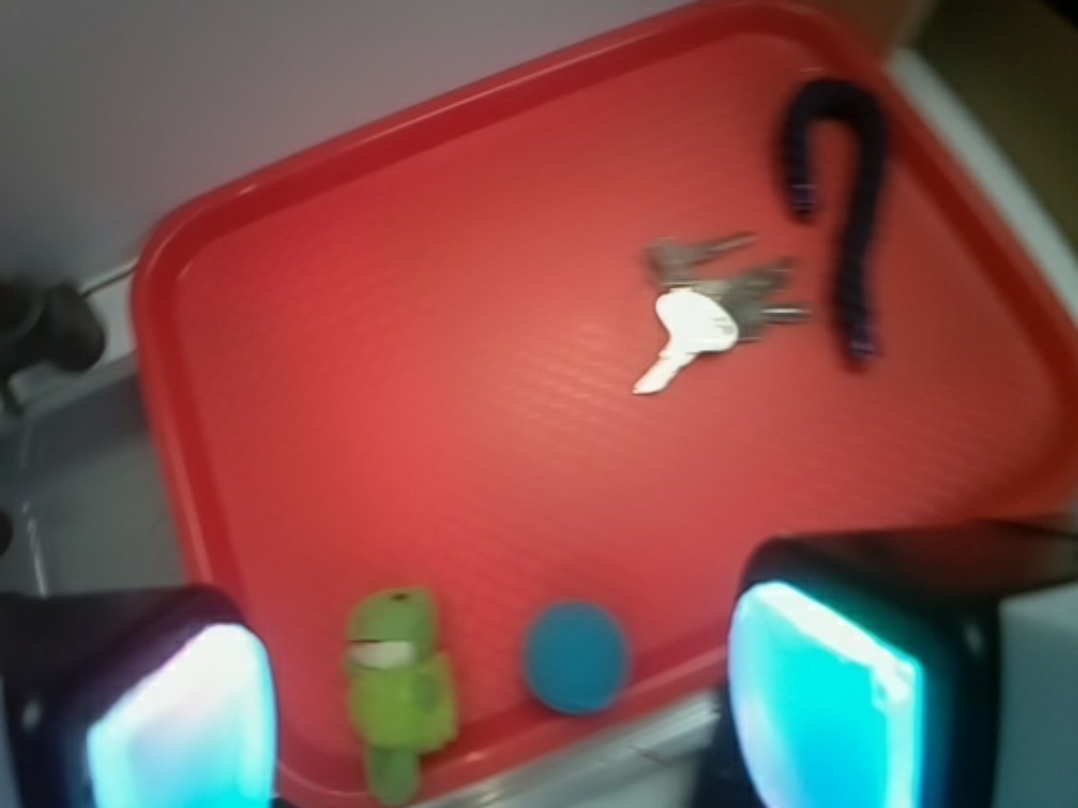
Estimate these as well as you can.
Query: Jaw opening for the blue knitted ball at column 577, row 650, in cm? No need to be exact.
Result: 4 cm
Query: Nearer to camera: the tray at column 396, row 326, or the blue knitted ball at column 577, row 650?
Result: The closer one is the blue knitted ball.
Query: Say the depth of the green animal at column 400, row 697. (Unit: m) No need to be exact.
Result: 0.23 m or so.
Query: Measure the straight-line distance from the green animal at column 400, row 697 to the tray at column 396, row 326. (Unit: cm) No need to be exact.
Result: The distance is about 17 cm.
